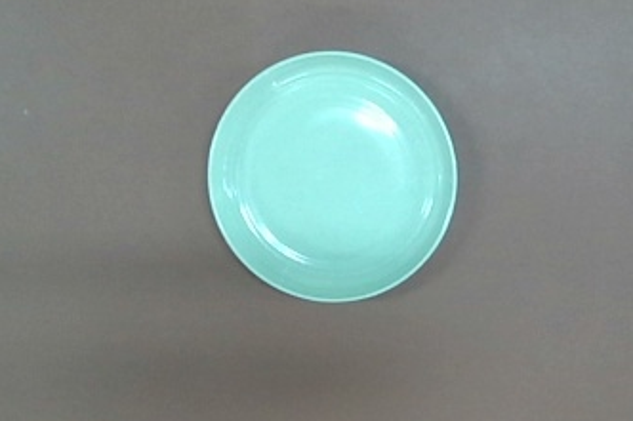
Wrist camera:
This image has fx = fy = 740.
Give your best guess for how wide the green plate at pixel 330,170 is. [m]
0.197 m
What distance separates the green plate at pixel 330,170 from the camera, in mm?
605 mm
